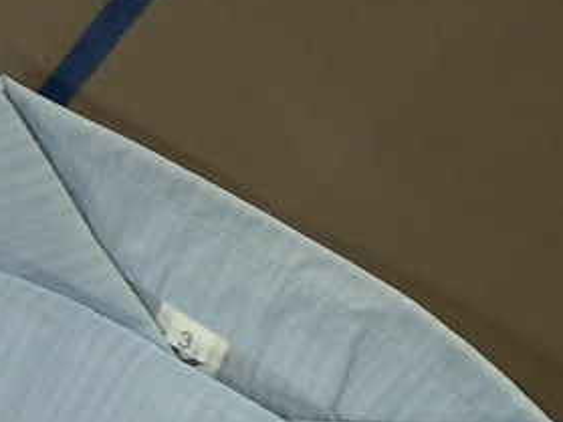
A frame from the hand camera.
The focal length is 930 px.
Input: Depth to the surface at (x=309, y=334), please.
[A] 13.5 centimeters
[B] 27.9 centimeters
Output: B
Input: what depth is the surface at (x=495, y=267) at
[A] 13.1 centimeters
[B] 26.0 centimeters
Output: B
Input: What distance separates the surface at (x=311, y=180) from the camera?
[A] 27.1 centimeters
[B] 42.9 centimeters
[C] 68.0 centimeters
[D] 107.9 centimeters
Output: A
